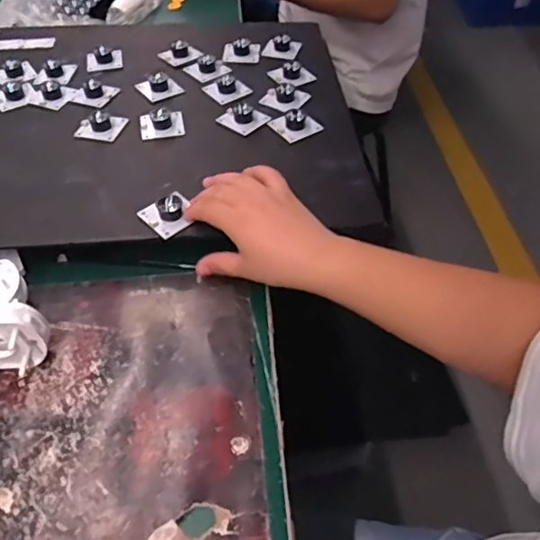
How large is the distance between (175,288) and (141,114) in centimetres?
22.3

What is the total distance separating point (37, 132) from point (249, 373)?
35.2 centimetres

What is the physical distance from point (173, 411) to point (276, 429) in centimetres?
7.7

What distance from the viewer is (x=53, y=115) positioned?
59.0 centimetres

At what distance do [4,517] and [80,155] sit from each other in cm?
33.3

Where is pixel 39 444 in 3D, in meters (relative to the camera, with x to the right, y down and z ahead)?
(-0.162, 0.122, 0.380)

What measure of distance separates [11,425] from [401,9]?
3.121 ft

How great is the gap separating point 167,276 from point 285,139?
19.3 cm

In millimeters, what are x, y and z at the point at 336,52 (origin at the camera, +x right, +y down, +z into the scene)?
(125, -410, 1021)

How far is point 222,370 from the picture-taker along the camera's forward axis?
420mm

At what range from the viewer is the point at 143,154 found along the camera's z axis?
547 mm

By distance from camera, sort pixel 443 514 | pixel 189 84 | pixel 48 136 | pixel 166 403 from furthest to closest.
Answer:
pixel 443 514, pixel 189 84, pixel 48 136, pixel 166 403

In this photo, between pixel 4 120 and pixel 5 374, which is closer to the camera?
pixel 5 374

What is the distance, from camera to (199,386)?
0.41 m

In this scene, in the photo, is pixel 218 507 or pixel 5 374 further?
pixel 5 374

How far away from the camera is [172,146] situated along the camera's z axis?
0.56 metres

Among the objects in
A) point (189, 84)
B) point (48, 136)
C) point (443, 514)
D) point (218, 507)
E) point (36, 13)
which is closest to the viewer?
point (218, 507)

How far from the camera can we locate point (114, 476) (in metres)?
0.36

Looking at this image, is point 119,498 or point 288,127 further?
point 288,127

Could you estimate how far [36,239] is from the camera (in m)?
0.47

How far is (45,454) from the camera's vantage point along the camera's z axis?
1.228ft

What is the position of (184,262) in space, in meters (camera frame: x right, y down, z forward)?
(-0.077, -0.007, 0.484)

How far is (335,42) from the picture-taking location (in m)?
1.01
